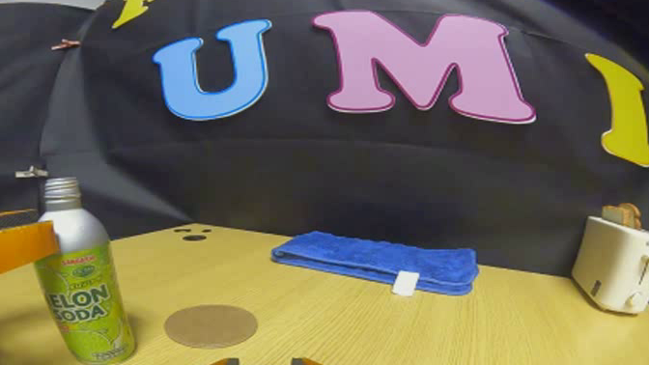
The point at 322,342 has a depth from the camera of nine inches.
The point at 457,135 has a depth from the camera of eighteen inches.
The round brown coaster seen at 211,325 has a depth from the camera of ten inches.
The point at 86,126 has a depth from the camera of twenty-three inches.
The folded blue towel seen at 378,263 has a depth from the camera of seventeen inches.
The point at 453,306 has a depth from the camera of thirteen inches.
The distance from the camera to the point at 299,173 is twenty-three inches.
